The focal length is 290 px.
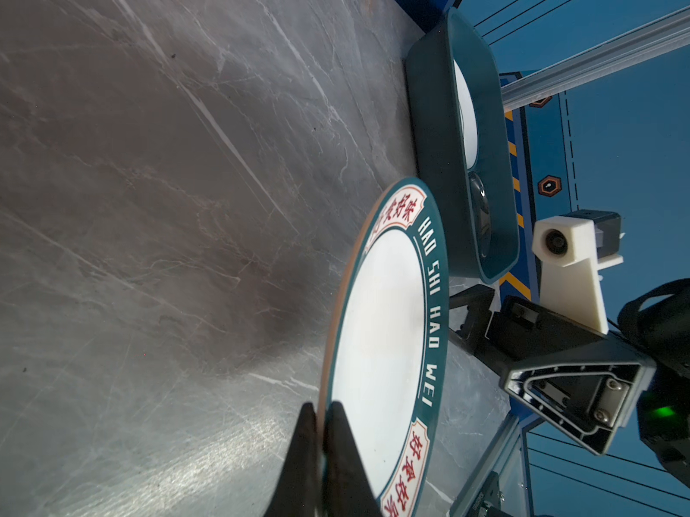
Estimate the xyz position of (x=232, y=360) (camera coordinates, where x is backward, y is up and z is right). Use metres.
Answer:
(-0.202, -0.068, -0.081)

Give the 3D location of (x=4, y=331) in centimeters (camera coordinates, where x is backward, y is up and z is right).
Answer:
(-12.0, -3.1, -15.5)

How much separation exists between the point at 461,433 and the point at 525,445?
0.39 metres

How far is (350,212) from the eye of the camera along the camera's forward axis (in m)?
0.32

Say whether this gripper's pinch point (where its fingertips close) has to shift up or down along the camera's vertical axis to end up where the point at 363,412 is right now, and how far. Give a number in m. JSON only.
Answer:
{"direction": "down", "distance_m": 0.023}

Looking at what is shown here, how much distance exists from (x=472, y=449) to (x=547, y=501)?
404 mm

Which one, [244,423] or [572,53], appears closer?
[244,423]

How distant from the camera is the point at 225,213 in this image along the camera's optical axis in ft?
0.68

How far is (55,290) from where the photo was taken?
0.440 ft

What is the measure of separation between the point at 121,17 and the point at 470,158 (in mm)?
484

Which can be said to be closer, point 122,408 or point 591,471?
point 122,408

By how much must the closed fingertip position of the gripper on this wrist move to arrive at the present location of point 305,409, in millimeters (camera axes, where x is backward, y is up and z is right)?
(10, 7, -5)

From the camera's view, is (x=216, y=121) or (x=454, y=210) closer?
(x=216, y=121)

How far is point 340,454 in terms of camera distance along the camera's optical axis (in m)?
0.07

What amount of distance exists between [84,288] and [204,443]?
0.12 meters

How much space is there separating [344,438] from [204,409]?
5.99 inches

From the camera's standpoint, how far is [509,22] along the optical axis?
0.52 metres

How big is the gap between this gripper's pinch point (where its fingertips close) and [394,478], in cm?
10.4

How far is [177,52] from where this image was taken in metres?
0.19

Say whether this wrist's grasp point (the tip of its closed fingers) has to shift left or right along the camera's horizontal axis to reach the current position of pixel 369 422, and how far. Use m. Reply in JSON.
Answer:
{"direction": "right", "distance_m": 0.019}

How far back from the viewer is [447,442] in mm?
454

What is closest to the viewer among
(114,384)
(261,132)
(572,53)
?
(114,384)

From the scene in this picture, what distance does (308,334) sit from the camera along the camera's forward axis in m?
0.26

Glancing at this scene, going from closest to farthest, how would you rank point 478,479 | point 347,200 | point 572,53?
point 347,200, point 478,479, point 572,53

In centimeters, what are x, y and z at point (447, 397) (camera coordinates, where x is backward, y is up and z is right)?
(-46.5, -20.0, 15.6)

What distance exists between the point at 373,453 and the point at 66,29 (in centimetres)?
26.7

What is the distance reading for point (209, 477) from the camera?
0.610 ft
